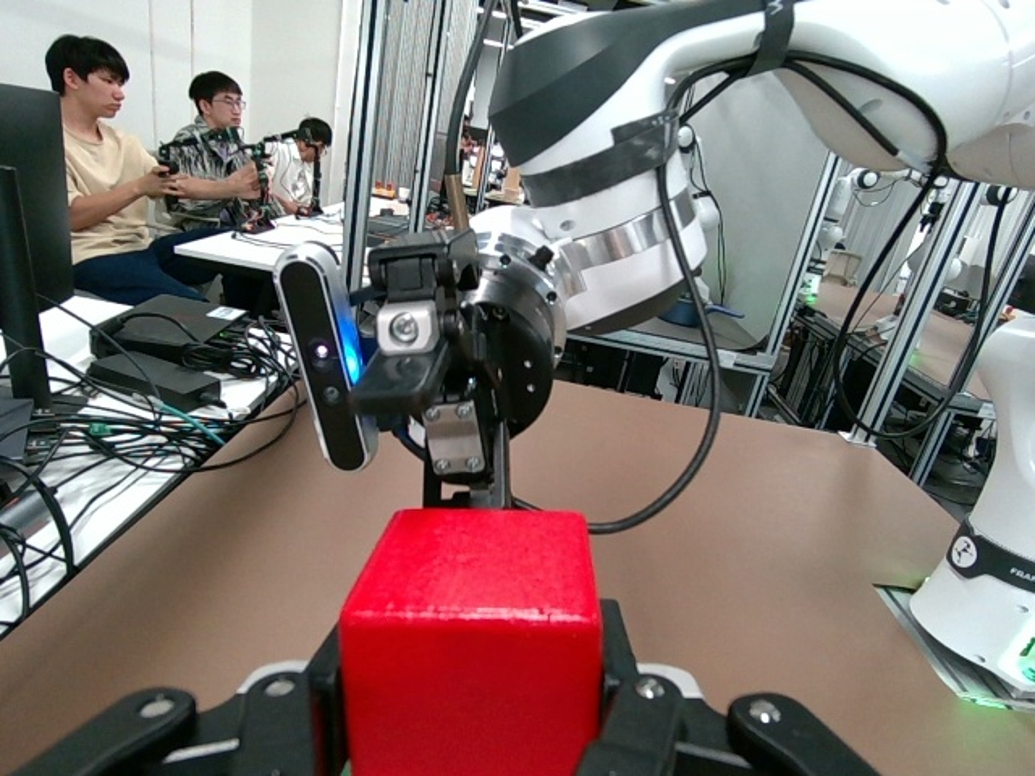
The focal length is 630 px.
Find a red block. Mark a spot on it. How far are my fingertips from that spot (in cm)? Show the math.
Where the fingertips would meet: pixel (483, 632), depth: about 16.4 cm
Red block: pixel (473, 631), depth: about 12.7 cm
Forward = object depth - fingertip depth = 12.7 - 16.4 = -3.7 cm
Right of the fingertips: about 0.0 cm
Down from the fingertips: about -1.4 cm
Distance = sqrt(forward^2 + right^2 + down^2) = sqrt((-3.7)^2 + 0.0^2 + (-1.4)^2) = 4.0 cm
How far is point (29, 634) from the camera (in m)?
0.542
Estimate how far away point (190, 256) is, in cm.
213.2
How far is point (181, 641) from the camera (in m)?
0.569
